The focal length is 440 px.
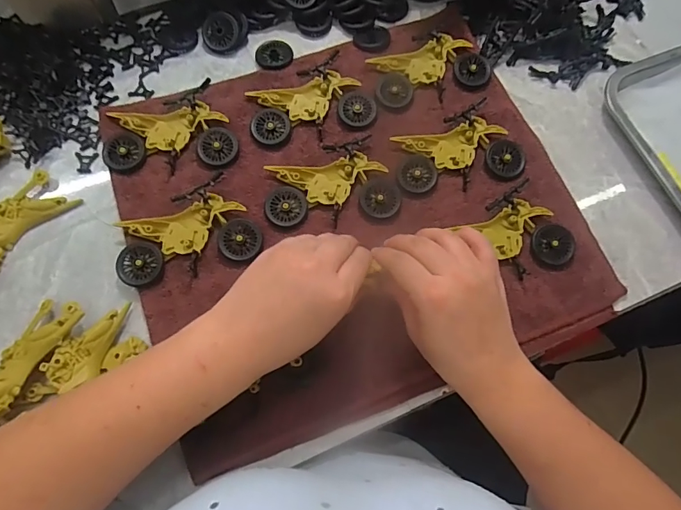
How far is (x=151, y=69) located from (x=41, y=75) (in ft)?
0.321

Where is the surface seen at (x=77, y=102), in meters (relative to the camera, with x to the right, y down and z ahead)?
(-0.256, -0.149, 0.429)

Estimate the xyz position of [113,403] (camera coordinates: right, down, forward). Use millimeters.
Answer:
(-131, 86, 254)

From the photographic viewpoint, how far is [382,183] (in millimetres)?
401

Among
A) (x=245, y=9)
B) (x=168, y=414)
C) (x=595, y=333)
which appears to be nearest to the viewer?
(x=168, y=414)

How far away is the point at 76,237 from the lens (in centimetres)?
39.1

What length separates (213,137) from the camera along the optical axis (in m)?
0.408

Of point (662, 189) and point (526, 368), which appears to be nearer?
point (526, 368)

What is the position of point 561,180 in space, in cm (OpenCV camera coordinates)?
(21.0, -7.1, 41.8)

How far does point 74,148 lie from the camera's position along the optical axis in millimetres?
416

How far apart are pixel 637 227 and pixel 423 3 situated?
1.054 feet

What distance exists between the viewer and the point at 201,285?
374 mm

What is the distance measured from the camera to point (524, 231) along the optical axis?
393 millimetres

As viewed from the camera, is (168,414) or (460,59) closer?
(168,414)

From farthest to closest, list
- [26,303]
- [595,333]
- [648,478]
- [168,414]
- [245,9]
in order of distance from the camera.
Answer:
[595,333], [245,9], [26,303], [648,478], [168,414]

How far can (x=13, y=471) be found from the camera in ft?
0.766

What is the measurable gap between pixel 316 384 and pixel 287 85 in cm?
28.6

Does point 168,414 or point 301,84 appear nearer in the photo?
point 168,414

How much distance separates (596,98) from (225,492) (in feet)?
1.606

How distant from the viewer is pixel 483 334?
300mm

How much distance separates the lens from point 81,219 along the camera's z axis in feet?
1.296

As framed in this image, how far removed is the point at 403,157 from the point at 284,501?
29.8 centimetres

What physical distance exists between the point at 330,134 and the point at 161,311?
8.74 inches
